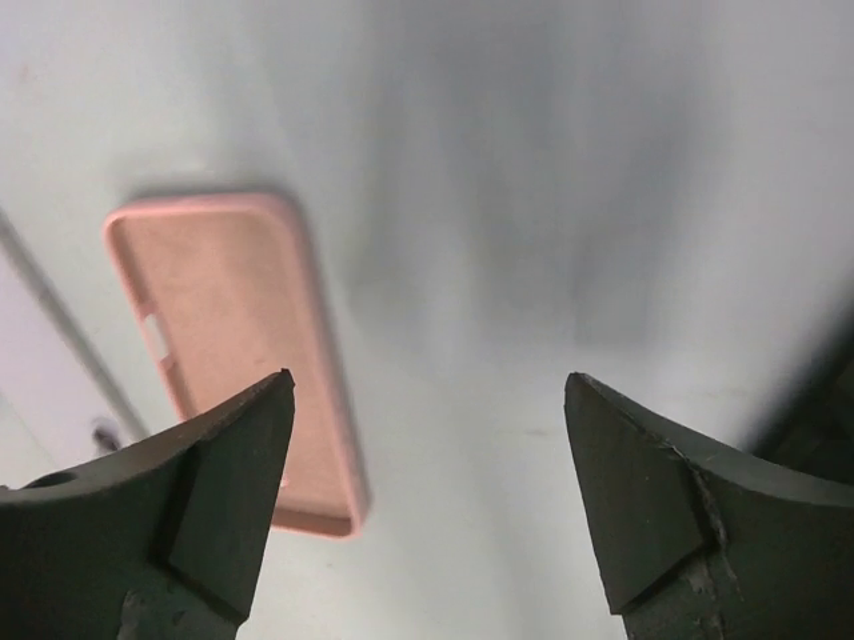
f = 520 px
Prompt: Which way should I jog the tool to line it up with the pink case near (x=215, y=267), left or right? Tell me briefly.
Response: left

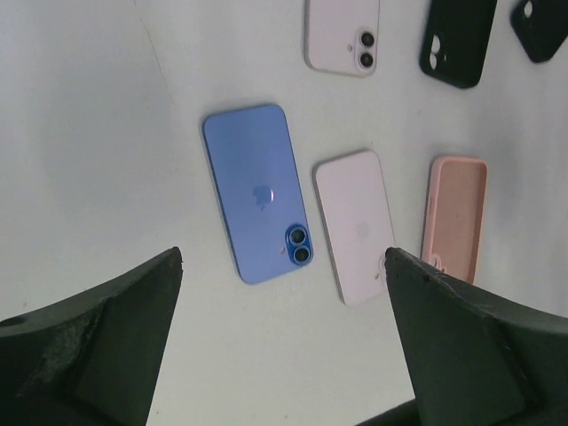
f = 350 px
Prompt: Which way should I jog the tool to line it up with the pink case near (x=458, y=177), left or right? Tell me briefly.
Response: right

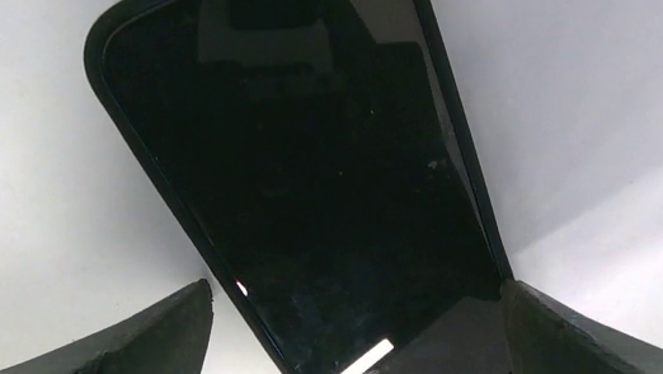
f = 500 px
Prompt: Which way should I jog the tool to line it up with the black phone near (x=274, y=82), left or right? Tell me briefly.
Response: left

